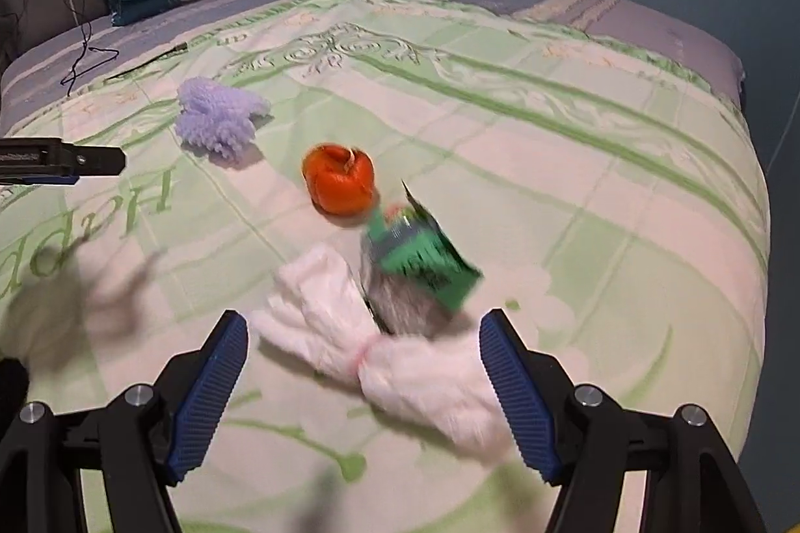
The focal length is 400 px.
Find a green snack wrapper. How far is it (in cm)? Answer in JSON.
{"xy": [417, 279], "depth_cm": 19.2}
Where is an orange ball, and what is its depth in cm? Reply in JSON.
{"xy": [338, 173], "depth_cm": 29.1}
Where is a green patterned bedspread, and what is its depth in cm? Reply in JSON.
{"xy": [587, 171], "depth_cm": 29.3}
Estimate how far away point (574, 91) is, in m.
0.397
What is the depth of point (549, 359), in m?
0.087
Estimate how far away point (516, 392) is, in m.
0.085
